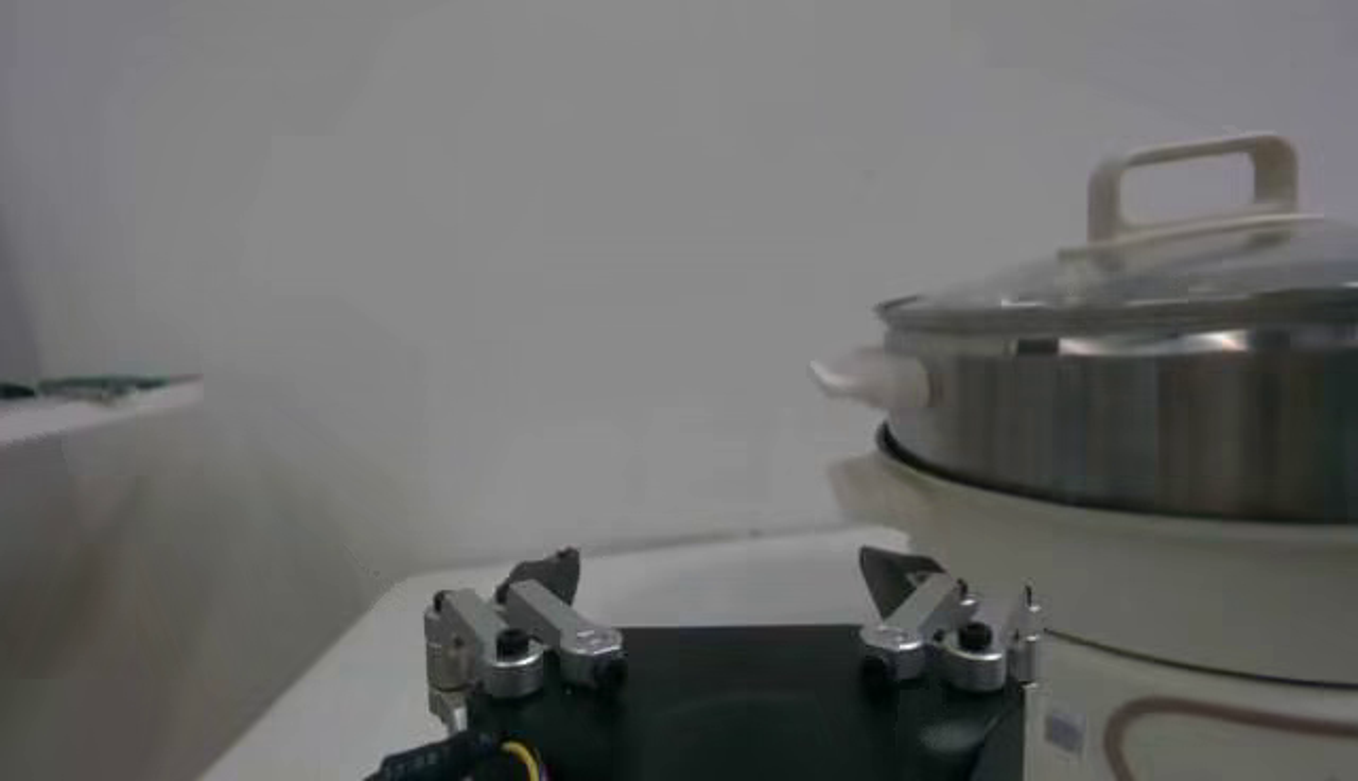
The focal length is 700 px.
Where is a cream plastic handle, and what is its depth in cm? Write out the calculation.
Location: (879, 378)
Endpoints: (813, 377), (928, 377)
Size in pixels = 928 − 813 = 115 px
Real size ≈ 5.3 cm
Depth = focal length × real size / size in pixels = 700 × 5.3 / 115 = 32.3 cm
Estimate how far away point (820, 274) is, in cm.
63.1
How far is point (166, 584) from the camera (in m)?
0.685
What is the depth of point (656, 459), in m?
0.660
